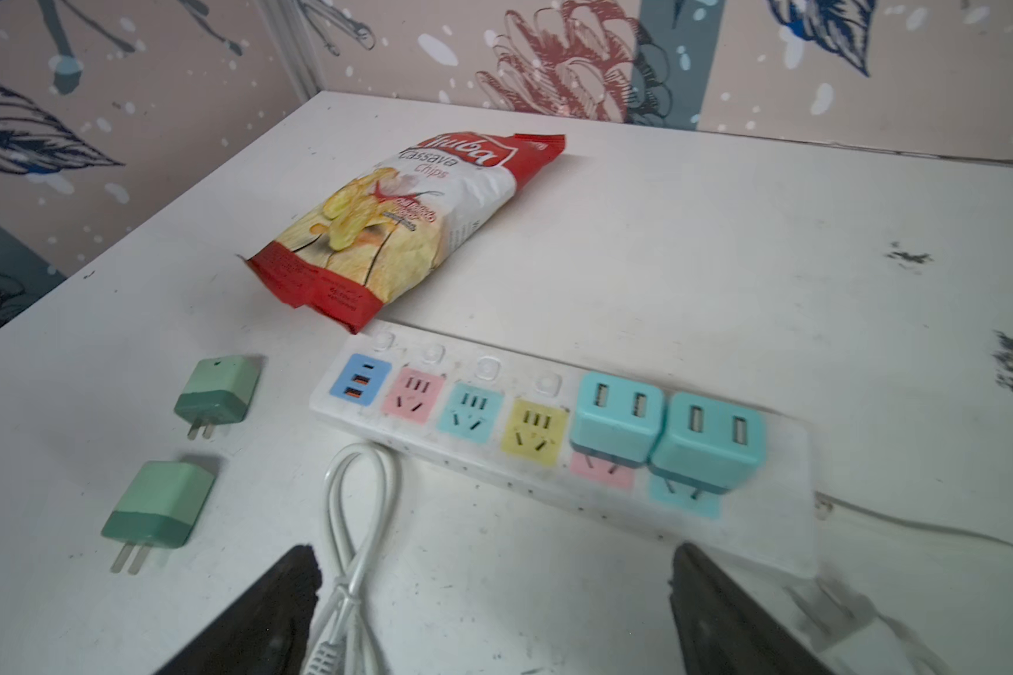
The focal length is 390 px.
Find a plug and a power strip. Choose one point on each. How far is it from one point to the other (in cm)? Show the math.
Plug: pixel (155, 513), depth ~ 24.3 cm
Power strip: pixel (423, 392), depth ~ 26.1 cm
Offset in the image plane ~ 17.8 cm
Depth offset = 26.1 - 24.3 = 1.8 cm
Total distance = sqrt(offset in the image plane**2 + depth offset**2) = sqrt(17.8**2 + 1.8**2) = 17.9 cm
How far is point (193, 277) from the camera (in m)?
0.418
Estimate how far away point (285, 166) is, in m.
0.529
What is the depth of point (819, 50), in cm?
38.8
